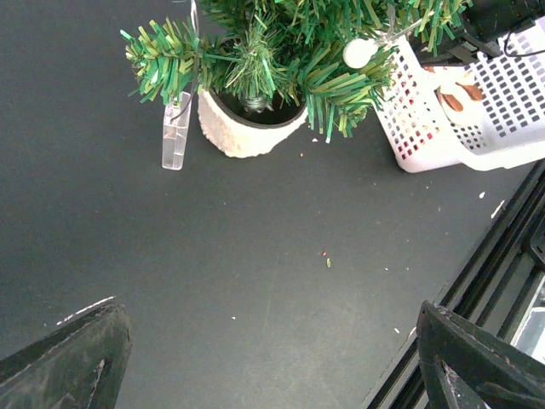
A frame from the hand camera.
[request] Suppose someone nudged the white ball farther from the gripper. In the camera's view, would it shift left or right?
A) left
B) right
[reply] B
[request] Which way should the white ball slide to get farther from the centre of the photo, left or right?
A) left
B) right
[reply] B
